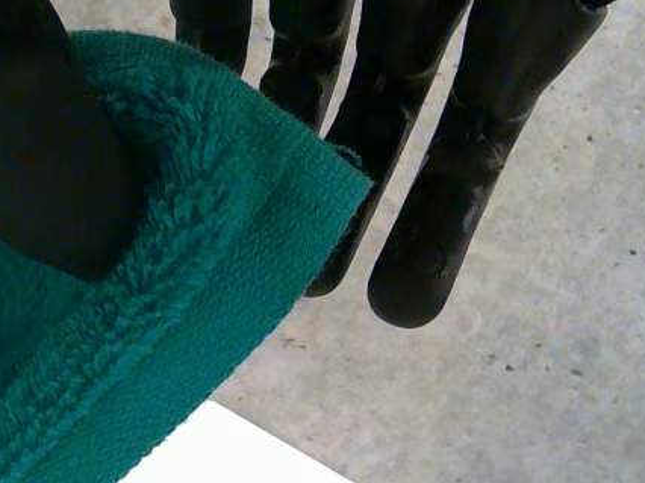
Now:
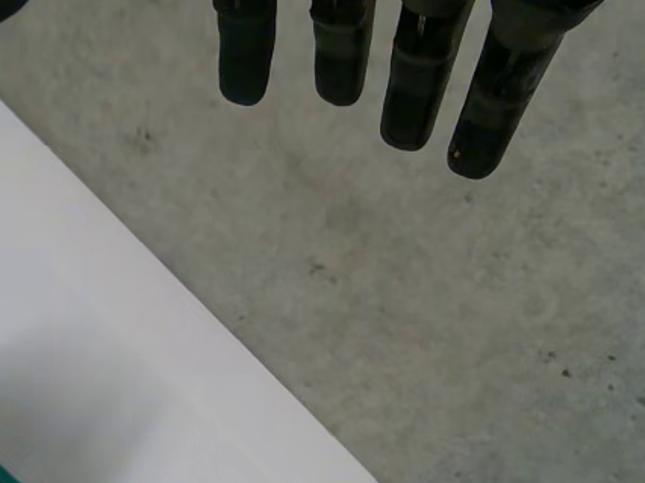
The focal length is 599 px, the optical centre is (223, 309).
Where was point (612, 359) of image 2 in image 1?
[539, 346]
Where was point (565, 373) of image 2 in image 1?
[508, 368]
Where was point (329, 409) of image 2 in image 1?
[333, 455]
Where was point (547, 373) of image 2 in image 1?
[494, 372]
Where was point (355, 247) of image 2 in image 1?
[311, 316]
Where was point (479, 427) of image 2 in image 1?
[459, 433]
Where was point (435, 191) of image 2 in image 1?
[357, 257]
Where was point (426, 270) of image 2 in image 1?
[371, 318]
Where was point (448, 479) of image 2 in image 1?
out of view
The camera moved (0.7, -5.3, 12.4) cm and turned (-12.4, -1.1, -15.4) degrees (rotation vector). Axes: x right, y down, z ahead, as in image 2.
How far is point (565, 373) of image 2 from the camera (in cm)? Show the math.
Same point in image 1: (508, 368)
Lens distortion: small
Corrected for the turn = (508, 368) rotated by (12.4, 1.1, 15.4) degrees = (510, 315)
Shift in y = 315 - 373 = -58 px
Pixels from centre = 315 - 309 = 6 px
Depth = (focal length * move down - pixels from centre * move ahead) / shift = (599 * (-5.3) - 6 * 12.4) / (-58) = (-3174.7 - 74.4) / (-58) = -3249.1 / (-58) = 56.0 cm
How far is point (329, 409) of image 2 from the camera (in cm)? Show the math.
Same point in image 1: (333, 455)
Lens distortion: small
Corrected for the turn = (333, 455) rotated by (12.4, 1.1, 15.4) degrees = (317, 349)
Shift in y = 349 - 409 = -60 px
Pixels from centre = 349 - 309 = 40 px
Depth = (focal length * move down - pixels from centre * move ahead) / shift = (599 * (-5.3) - 40 * 12.4) / (-60) = (-3174.7 - 496) / (-60) = -3670.7 / (-60) = 61.2 cm
